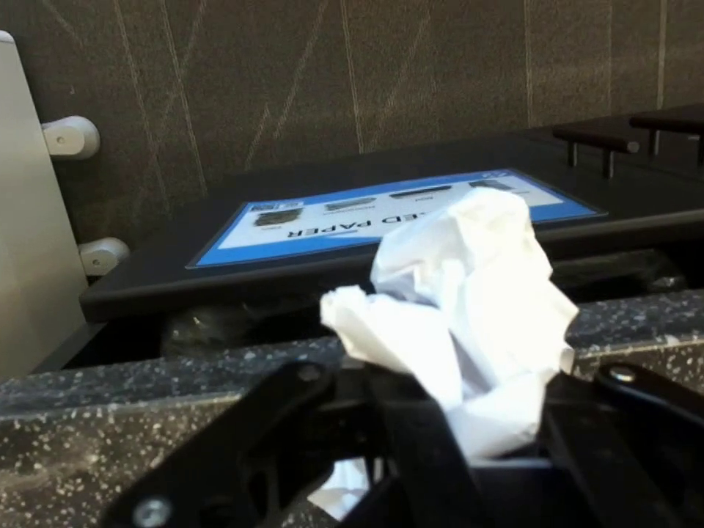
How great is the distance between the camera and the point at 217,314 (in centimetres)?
37.8

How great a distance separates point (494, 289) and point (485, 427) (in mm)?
31

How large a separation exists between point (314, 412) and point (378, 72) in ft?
2.912

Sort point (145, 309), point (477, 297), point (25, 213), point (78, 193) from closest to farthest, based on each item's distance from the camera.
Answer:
1. point (477, 297)
2. point (145, 309)
3. point (25, 213)
4. point (78, 193)

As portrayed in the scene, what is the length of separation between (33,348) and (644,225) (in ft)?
2.761

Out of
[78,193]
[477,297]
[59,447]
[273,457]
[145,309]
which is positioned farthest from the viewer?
[78,193]

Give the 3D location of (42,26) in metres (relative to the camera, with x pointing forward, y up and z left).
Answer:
(0.888, 0.401, 0.520)

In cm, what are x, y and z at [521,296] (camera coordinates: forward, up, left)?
(12.6, -0.8, -3.9)

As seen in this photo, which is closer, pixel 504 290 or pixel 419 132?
pixel 504 290

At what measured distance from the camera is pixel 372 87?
930mm

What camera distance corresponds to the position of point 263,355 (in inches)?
7.95

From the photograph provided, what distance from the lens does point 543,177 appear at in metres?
0.500

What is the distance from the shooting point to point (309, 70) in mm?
919

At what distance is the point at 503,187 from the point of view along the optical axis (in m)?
0.485

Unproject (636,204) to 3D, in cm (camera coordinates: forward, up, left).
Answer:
(38.0, 4.1, -19.6)

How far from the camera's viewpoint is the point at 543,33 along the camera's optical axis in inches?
35.71

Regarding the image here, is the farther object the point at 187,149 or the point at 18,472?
the point at 187,149

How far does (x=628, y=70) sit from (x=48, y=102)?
100.3 cm

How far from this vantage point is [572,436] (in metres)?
0.099

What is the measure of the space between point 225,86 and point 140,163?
0.708 feet

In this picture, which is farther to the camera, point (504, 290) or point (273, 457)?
point (504, 290)

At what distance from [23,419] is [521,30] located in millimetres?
935

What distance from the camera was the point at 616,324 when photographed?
0.188 meters
